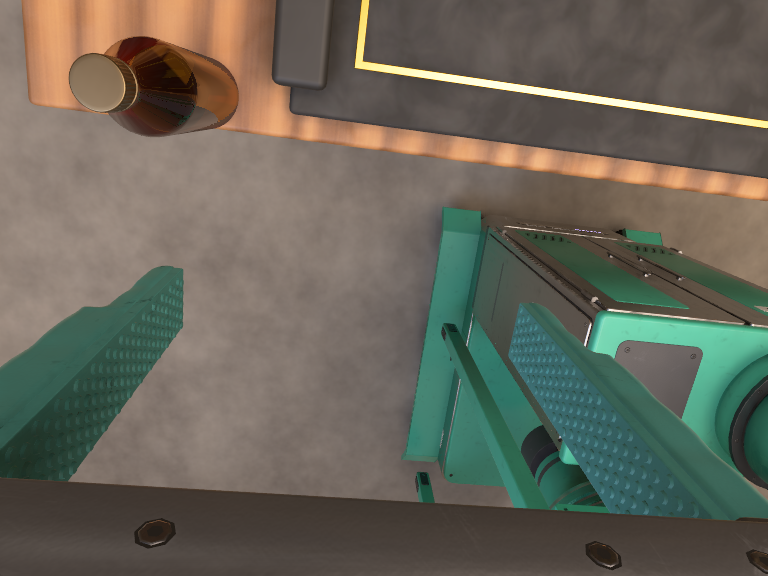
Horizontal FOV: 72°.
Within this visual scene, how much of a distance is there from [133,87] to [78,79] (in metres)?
0.028

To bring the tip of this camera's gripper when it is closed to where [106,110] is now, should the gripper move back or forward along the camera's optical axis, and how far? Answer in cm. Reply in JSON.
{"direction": "forward", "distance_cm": 10.0}

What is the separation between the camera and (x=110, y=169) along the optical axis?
1.263 metres

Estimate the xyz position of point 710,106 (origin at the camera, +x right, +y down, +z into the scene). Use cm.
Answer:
(33.9, -18.8, 55.1)

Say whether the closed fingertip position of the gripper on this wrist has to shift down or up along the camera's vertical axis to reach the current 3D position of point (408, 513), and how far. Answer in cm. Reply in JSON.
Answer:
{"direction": "down", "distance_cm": 2.1}

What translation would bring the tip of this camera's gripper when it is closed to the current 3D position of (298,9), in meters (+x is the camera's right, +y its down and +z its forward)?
(-0.065, -0.260, 0.268)

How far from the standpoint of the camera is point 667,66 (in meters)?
0.536

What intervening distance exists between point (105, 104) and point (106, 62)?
0.023m

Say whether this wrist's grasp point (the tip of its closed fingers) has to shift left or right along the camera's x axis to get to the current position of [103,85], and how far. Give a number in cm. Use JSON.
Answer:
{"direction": "left", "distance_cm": 14.8}

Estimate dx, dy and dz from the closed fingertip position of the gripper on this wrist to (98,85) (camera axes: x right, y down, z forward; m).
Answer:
(-0.151, -0.126, 0.095)

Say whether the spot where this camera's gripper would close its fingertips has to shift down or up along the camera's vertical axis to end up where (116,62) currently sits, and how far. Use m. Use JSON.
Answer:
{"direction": "up", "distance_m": 0.139}

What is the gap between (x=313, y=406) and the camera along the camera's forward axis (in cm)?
150.2

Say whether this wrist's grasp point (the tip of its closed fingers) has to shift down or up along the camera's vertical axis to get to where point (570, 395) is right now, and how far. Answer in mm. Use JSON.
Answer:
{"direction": "down", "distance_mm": 22}

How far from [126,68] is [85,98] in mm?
29

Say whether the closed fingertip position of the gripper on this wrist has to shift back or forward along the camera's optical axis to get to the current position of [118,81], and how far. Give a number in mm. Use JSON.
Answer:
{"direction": "forward", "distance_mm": 95}

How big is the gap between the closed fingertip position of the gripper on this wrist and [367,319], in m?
1.221

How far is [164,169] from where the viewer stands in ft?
4.167

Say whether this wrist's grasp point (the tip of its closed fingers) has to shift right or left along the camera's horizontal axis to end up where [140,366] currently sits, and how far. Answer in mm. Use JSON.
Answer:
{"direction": "left", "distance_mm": 61}

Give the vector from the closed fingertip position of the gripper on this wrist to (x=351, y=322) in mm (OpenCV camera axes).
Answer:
(-75, 82, 1219)

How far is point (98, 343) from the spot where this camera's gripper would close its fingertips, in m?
0.096
